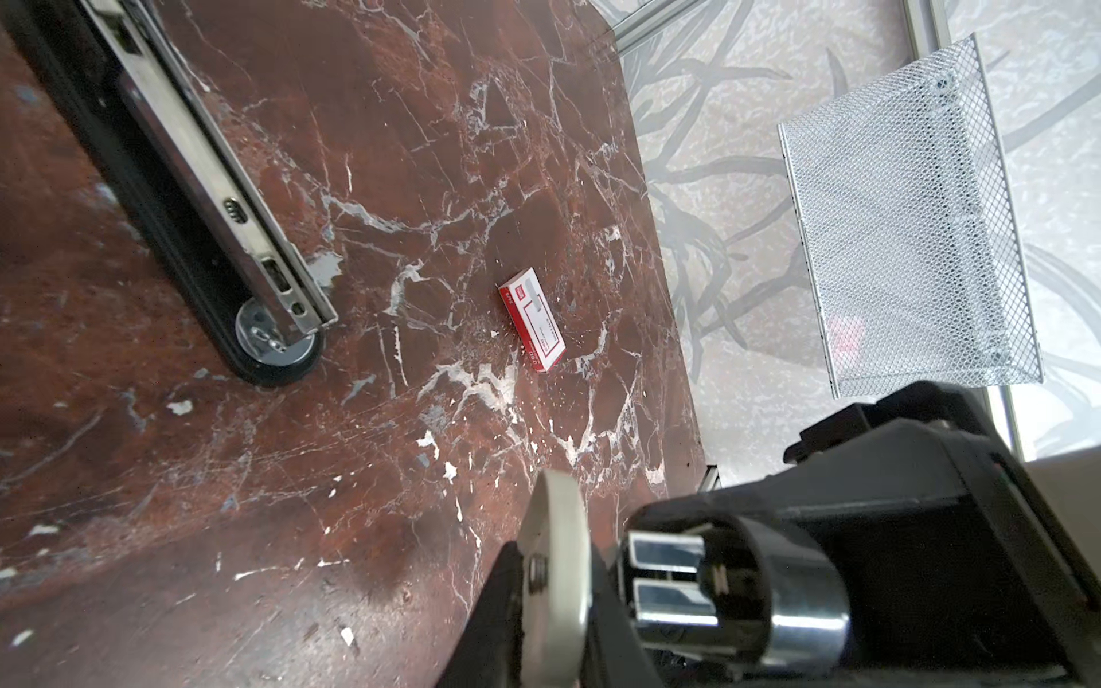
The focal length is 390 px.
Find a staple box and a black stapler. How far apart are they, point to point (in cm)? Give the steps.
Staple box: at (532, 320), depth ≈ 30.5 cm
Black stapler: at (196, 196), depth ≈ 13.2 cm
Difference across the image ≈ 11.2 cm
Depth difference = 30.5 - 13.2 = 17.3 cm
Distance = √(difference across the image² + depth difference²) = √(11.2² + 17.3²) = 20.6 cm
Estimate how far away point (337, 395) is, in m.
0.18
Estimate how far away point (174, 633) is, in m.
0.13
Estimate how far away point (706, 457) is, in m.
0.66
